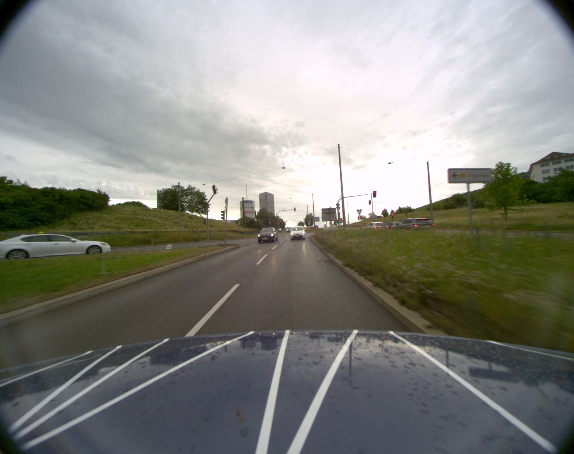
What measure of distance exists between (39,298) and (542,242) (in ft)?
45.5

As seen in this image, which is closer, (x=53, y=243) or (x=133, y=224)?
(x=53, y=243)

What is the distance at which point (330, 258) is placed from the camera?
934 cm

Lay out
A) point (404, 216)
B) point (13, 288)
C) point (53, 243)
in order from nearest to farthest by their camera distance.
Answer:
point (13, 288)
point (53, 243)
point (404, 216)

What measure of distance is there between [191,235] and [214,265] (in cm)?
2014

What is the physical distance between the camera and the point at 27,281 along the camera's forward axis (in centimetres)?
617

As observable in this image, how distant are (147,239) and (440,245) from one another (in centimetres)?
2697

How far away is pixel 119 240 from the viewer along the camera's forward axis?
70.0ft

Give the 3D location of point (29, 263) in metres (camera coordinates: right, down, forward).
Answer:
(-11.23, 1.50, 8.76)

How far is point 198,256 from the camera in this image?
11.2 m

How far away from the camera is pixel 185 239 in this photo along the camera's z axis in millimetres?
26190

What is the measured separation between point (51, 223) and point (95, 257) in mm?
32687

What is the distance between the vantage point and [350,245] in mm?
9256

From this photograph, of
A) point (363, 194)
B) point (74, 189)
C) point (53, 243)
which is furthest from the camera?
point (74, 189)

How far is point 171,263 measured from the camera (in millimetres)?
9483

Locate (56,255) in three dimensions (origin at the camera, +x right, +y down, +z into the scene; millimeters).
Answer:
(-13178, 1500, 11467)

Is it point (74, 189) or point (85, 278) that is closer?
point (85, 278)

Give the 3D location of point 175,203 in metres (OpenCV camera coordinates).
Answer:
(-34.58, -7.83, 62.07)

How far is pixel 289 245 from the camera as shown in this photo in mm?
17427

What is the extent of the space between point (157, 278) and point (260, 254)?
20.0 ft

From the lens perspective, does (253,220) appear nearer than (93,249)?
No

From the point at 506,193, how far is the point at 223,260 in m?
34.1

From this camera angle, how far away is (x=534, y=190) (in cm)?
6903
